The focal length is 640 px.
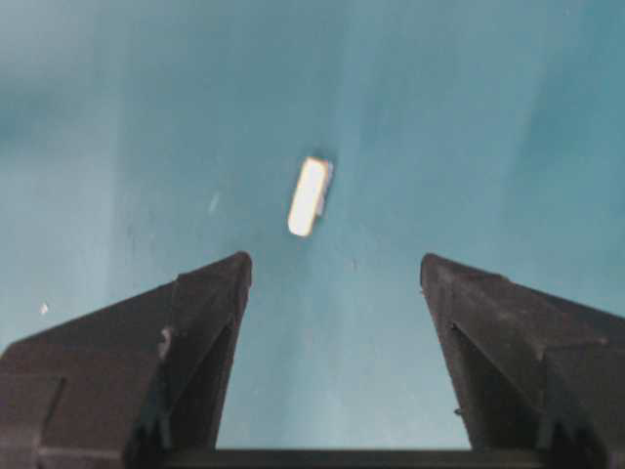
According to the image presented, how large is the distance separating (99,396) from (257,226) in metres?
0.138

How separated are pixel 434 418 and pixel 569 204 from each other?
92 millimetres

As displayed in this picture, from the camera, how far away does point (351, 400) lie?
0.765 ft

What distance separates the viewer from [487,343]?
0.365ft

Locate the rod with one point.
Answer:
(310,195)

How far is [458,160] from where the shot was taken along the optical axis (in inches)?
8.51

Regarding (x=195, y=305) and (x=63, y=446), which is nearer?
(x=63, y=446)

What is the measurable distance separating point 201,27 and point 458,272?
0.120m

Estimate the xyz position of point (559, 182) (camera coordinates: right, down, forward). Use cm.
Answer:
(8.7, -2.1, 22.1)

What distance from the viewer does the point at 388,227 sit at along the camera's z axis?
0.220 m

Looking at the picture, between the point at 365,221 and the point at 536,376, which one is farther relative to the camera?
the point at 365,221

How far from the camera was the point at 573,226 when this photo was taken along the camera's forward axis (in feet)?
0.737

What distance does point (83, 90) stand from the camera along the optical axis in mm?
202

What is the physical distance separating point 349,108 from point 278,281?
64mm

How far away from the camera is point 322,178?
8.16 inches

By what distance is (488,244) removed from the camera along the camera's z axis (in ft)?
0.734

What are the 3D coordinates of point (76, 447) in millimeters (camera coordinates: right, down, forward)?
(-29, 25, 78)

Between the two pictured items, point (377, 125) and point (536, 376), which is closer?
point (536, 376)
